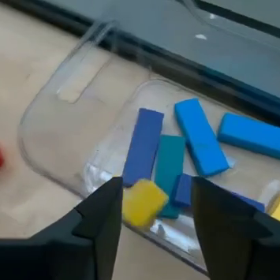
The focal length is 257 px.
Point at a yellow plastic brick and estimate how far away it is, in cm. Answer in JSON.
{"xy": [143, 203], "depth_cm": 14.6}
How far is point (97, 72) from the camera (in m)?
0.292
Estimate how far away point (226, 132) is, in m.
0.237
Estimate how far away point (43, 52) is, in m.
0.307
